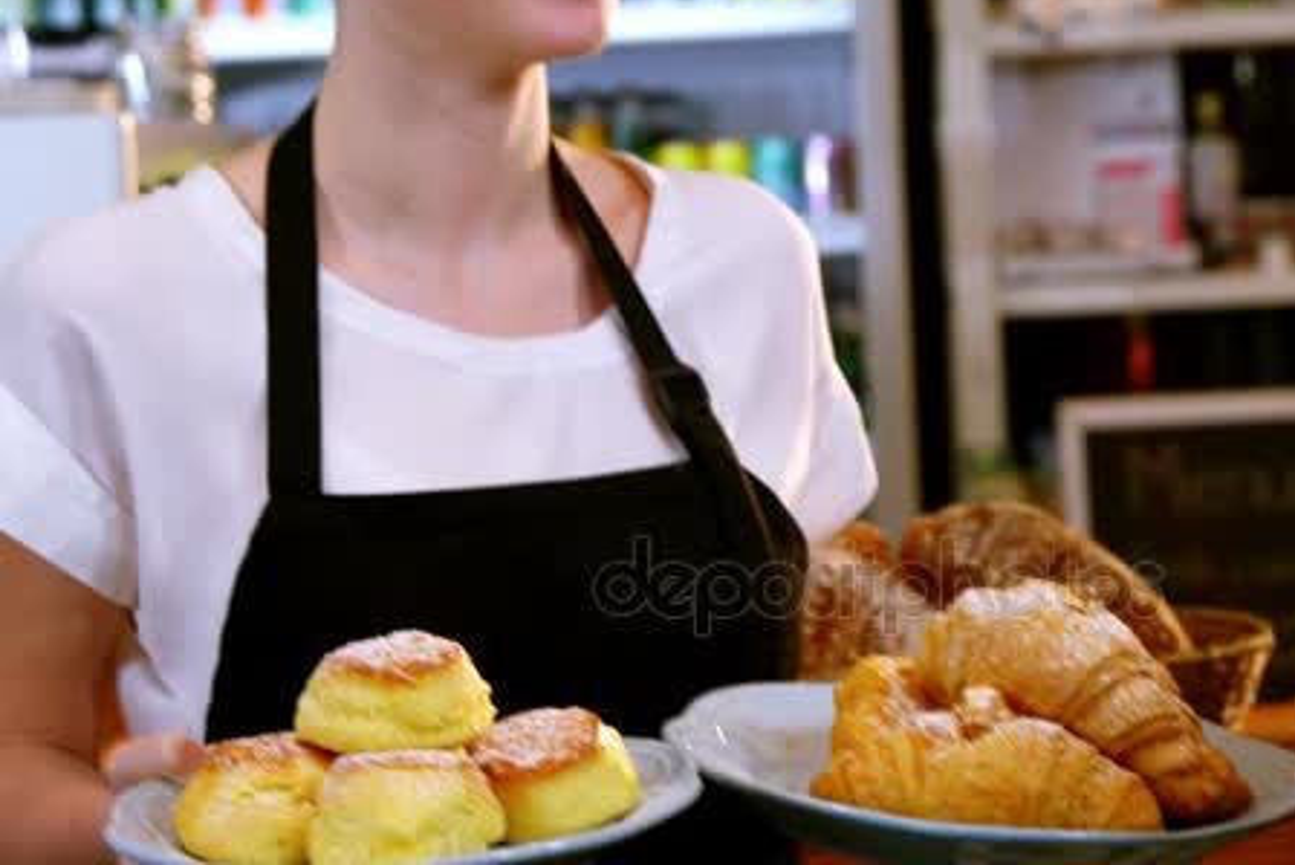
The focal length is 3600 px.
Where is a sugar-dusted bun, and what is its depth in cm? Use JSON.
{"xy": [394, 695], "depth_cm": 156.2}
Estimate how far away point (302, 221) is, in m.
1.963
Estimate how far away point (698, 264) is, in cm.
204.6
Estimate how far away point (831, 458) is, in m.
2.095
